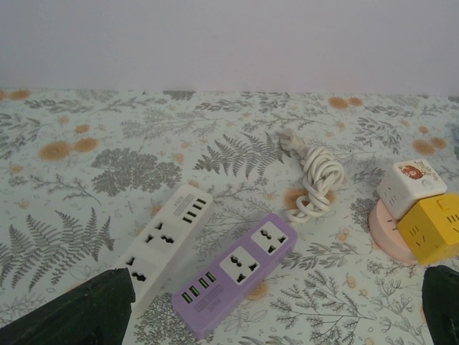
Would light from a torch held at the yellow socket cube located at column 439, row 228 have to travel right or left across the picture to reach the white power strip located at column 150, row 258?
=> Left.
To keep a tool well away from the yellow socket cube located at column 439, row 228, on which side of the white power strip located at column 150, row 258 should it wait, left or right in the image?
=> Left.
To move the white cube located at column 412, row 182 farther from the middle of the picture, which way would it have to go, left or right?
=> Right.
With pixel x growing to the right, is the purple power strip located at column 210, row 296's x-coordinate smaller or larger than the gripper's in the camera image?
=> Smaller.
